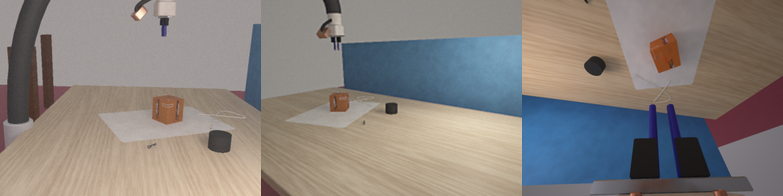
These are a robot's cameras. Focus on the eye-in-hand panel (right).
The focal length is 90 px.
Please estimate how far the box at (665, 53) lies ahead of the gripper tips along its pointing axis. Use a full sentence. Moving straight along its axis, the tool tip reaches the level of the box at (665, 53) after 21.4 centimetres.
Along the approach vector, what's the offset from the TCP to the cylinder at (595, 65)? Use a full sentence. Measured along the approach axis, the fingertips are short of the cylinder at (595, 65) by 25.3 centimetres.
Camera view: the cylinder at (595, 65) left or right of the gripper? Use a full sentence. To line up with the cylinder at (595, 65), the gripper must shift left.
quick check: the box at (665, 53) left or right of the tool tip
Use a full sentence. Measured against the claw, the box at (665, 53) lies right.
